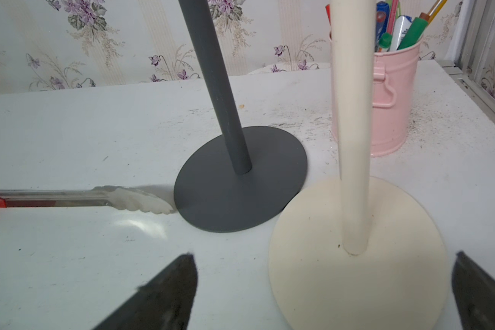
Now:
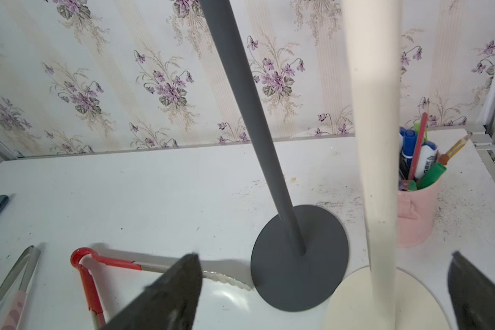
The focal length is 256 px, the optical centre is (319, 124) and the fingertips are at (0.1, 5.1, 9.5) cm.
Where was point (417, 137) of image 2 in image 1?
[390, 6]
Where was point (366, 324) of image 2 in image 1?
[329, 234]
